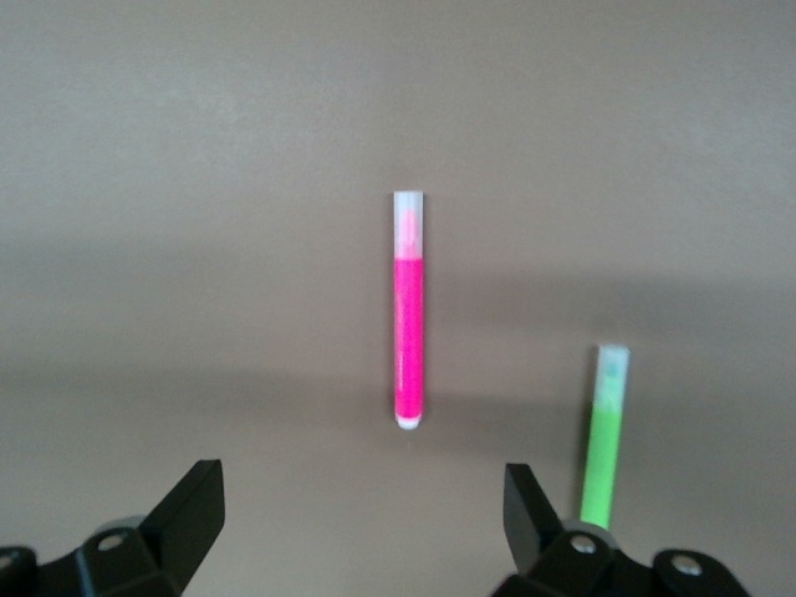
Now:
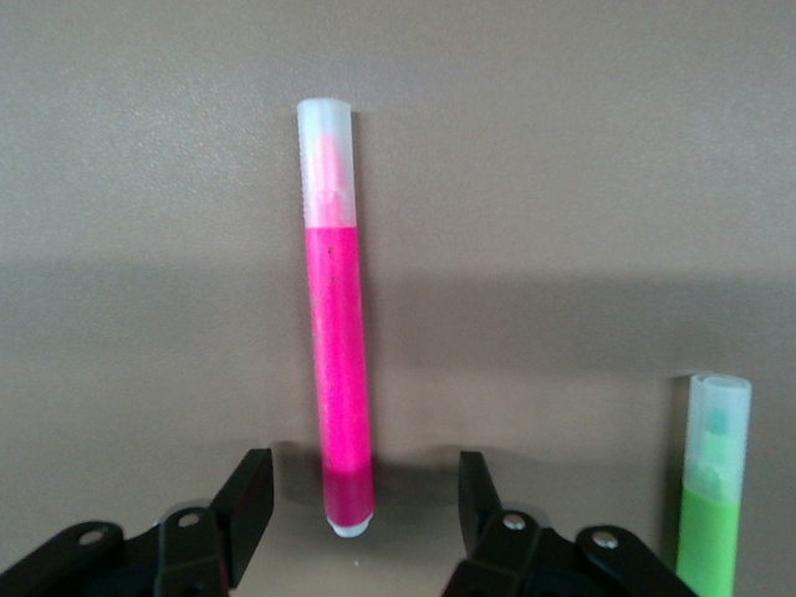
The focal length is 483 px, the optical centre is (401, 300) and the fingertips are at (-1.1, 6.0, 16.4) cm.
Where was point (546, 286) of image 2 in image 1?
[524, 290]
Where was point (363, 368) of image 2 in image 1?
[421, 336]
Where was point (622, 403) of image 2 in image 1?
[561, 359]
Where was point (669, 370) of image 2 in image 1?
[588, 341]
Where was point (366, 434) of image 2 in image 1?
[421, 371]
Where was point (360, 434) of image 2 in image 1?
[419, 370]
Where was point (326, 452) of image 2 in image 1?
[399, 379]
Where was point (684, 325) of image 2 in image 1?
[597, 316]
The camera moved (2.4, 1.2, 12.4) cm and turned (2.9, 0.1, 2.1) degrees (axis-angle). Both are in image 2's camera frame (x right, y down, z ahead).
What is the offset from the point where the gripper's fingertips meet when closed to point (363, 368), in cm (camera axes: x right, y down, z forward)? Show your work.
In image 1: (421, 336)
Lens distortion: small
Corrected for the turn = (421, 336) rotated by (-2.9, -0.1, -2.1) degrees = (422, 360)
Parallax in x = 422 - 363 = 59 px
Pixels from centre = 422 - 401 = 21 px
Depth = (focal length * move right - pixels from centre * move ahead) / parallax = (483 * 2.4 - 21 * 12.4) / 59 = (1159.2 - 260.4) / 59 = 898.8 / 59 = 15.2 cm
Right of the camera = (x - centre x) * depth / focal length = (363 - 401) * 15.2 / 483 = -1.2 cm
Down from the camera = (y - centre y) * depth / focal length = (368 - 300) * 15.2 / 483 = 2.1 cm
Offset = (right, down, depth) - fingertips = (-1.2, 2.1, 15.2) - (-1.1, 6.0, 16.4) = (-0.1, -3.9, -1.2) cm
Between the fingers? no
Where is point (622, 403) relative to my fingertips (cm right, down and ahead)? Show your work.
In image 1: (561, 359)
Lens distortion: small
Corrected for the turn = (561, 359) rotated by (-2.9, -0.1, -2.1) degrees = (564, 378)
Parallax in x = 564 - 622 = -58 px
Pixels from centre = 564 - 401 = 163 px
Depth = (focal length * move right - pixels from centre * move ahead) / parallax = (483 * 2.4 - 163 * 12.4) / (-58) = (1159.2 - 2021.2) / (-58) = -862 / (-58) = 14.9 cm
Right of the camera = (x - centre x) * depth / focal length = (622 - 401) * 14.9 / 483 = 6.8 cm
Down from the camera = (y - centre y) * depth / focal length = (403 - 300) * 14.9 / 483 = 3.2 cm
Offset = (right, down, depth) - fingertips = (6.8, 3.2, 14.9) - (-1.1, 6.0, 16.4) = (7.9, -2.8, -1.5) cm
Between the fingers? no
